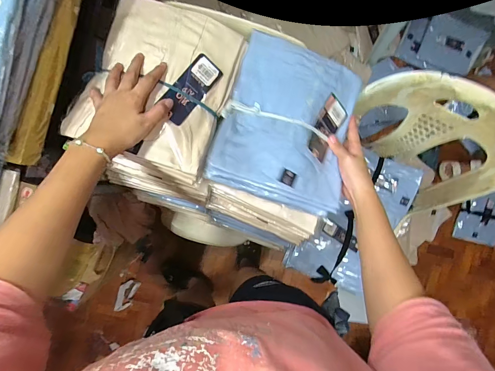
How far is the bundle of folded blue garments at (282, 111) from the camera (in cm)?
46.4
